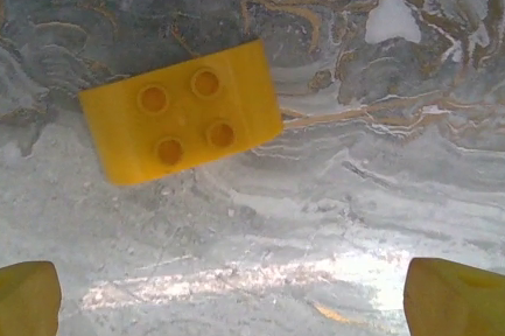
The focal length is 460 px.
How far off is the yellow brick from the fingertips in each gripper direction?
Left by 1 cm, then up by 1 cm, then forward by 5 cm
